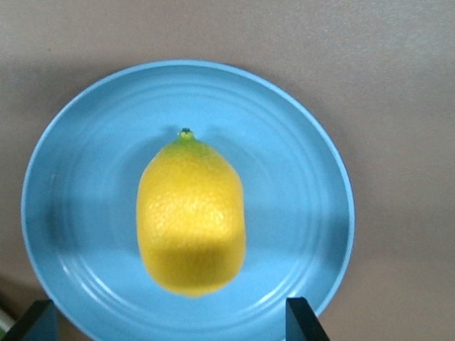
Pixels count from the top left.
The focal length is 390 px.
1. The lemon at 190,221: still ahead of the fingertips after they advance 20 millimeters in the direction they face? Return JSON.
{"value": true}
